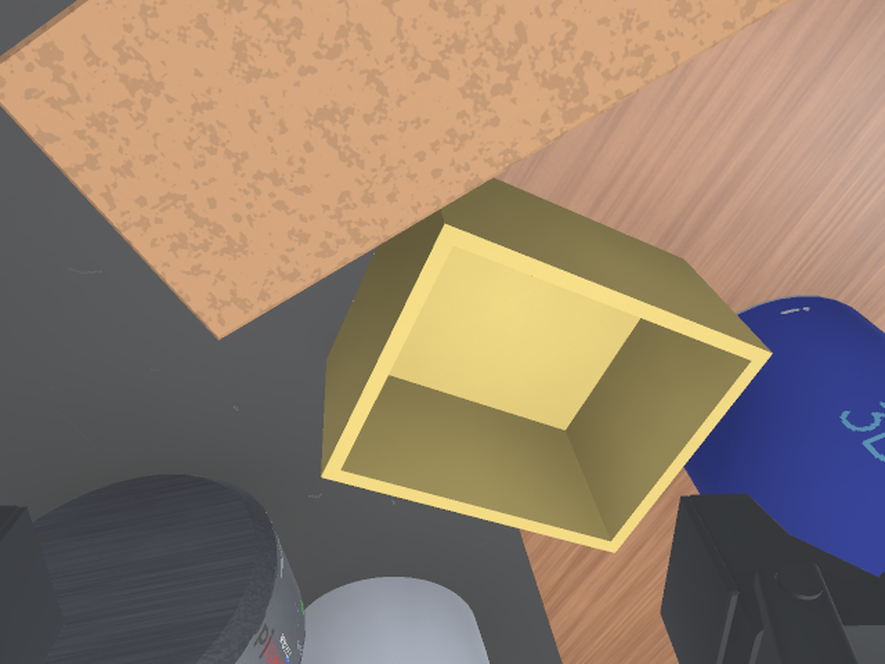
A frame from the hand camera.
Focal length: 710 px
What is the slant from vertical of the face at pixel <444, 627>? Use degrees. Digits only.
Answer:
6
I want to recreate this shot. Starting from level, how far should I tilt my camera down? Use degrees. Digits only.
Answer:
58
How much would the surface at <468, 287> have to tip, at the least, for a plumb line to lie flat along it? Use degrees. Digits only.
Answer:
90
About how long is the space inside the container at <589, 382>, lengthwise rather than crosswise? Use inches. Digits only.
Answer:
3
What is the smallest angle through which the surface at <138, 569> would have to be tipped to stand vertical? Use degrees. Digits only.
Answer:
0
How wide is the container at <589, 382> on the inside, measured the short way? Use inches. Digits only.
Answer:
2
